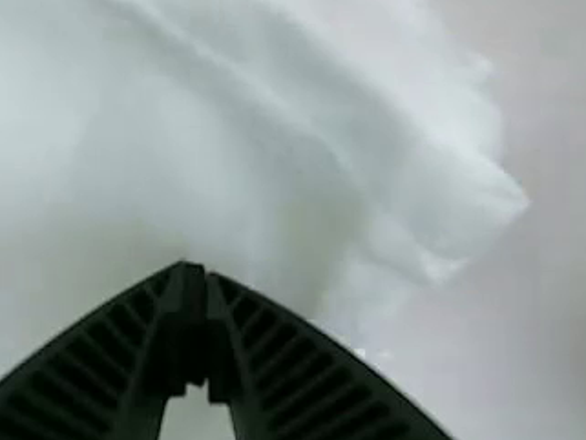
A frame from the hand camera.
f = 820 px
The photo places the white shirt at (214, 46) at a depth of 129 millimetres.
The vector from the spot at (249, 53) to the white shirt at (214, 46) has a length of 6 millimetres.
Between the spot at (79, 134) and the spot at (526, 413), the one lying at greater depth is the spot at (526, 413).
